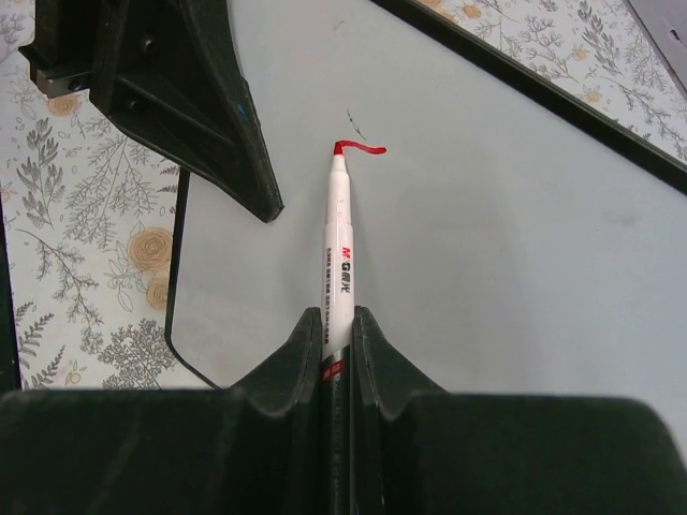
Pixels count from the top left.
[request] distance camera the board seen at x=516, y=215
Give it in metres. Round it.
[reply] Approximately 0.13 metres
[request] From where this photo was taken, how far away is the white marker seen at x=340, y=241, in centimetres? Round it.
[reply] Approximately 13 centimetres
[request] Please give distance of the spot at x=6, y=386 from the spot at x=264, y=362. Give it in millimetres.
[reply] Approximately 341 millimetres
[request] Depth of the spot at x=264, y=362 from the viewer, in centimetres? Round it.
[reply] Approximately 9 centimetres
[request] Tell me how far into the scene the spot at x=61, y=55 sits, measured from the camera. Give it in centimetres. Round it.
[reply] Approximately 15 centimetres
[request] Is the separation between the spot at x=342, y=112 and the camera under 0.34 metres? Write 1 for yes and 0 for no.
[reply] 1
